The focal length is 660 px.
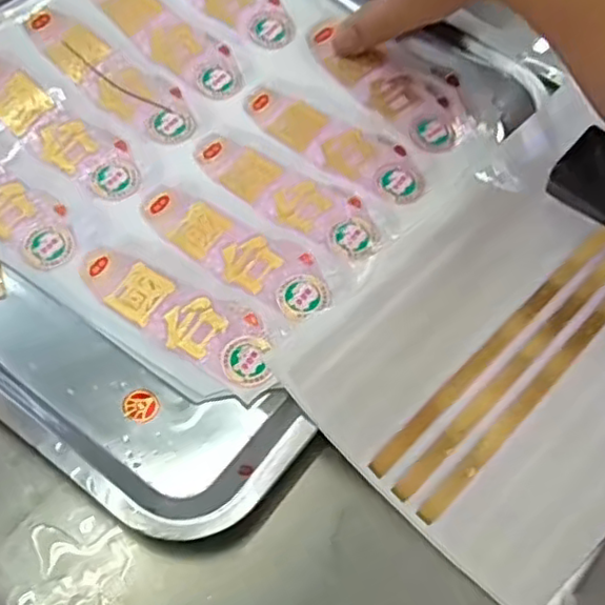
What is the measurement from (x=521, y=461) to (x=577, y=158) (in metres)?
0.147

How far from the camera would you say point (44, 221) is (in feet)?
1.213

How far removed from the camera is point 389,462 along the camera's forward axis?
316 mm

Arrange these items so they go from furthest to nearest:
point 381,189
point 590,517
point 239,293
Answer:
point 381,189 → point 239,293 → point 590,517

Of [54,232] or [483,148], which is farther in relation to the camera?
[483,148]

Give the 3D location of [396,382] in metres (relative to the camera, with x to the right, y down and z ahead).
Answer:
(0.044, 0.042, 0.327)

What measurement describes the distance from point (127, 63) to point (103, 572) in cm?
30.2

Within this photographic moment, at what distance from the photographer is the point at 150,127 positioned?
1.352 feet

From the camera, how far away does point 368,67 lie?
0.448 m

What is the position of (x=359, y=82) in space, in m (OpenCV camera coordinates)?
(0.031, -0.127, 0.443)

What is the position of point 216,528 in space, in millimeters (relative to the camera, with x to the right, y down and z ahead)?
(-39, 103, 282)

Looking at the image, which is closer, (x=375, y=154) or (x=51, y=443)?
(x=51, y=443)

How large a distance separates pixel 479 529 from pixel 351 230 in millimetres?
175

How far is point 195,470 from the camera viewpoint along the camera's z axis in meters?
0.310

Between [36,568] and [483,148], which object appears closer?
[36,568]

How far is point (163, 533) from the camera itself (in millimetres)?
276

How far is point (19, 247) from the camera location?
35.9cm

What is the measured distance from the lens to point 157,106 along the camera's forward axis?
419mm

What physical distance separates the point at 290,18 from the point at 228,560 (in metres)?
0.347

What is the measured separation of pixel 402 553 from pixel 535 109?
278mm

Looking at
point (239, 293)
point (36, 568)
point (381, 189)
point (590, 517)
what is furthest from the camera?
point (381, 189)

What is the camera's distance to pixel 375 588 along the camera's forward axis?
290mm

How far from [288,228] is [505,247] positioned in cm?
11.7
